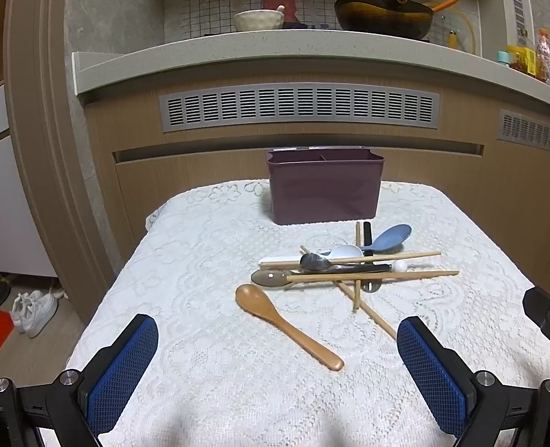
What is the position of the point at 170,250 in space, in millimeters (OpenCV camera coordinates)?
(-156, 39, 400)

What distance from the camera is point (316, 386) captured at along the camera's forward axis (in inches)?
8.13

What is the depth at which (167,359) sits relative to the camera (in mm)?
232

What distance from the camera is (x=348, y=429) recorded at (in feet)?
0.55

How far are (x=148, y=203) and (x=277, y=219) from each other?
0.35 meters

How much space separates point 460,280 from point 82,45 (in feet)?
2.79

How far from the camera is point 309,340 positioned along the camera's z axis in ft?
0.81

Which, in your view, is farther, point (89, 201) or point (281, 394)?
point (89, 201)

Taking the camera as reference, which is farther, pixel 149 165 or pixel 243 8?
pixel 243 8

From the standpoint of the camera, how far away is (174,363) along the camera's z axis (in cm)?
22.9

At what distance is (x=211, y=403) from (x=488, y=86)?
768 millimetres

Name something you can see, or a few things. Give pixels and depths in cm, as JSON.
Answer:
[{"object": "pale bowl", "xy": [260, 19], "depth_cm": 48.7}, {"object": "white spoon", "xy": [345, 251], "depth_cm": 35.0}, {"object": "blue rice paddle", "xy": [391, 239], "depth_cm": 36.5}, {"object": "kitchen counter", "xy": [322, 55], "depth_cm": 45.0}, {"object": "table", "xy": [230, 404], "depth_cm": 19.4}, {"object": "dark spoon", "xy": [315, 263], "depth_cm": 33.0}]

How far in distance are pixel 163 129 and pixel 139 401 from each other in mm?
507

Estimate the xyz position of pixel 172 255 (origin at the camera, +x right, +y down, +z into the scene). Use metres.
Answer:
(-0.149, 0.045, 0.389)

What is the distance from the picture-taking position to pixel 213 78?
0.49 m

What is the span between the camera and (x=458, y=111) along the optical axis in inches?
19.57

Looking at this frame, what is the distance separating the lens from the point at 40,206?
47.7 centimetres

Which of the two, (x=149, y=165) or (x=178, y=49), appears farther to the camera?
(x=149, y=165)
